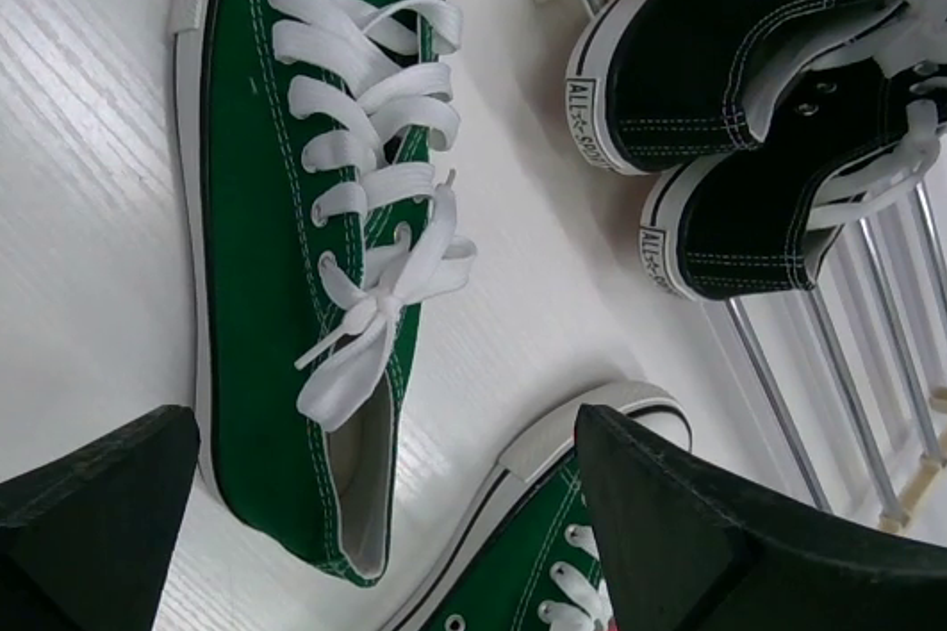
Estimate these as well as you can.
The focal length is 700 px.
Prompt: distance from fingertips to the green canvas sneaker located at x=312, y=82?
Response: 0.117 m.

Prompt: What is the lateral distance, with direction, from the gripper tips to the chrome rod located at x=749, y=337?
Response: Right: 0.206 m.

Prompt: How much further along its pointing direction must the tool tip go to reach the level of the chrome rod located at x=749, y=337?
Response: 0.178 m.

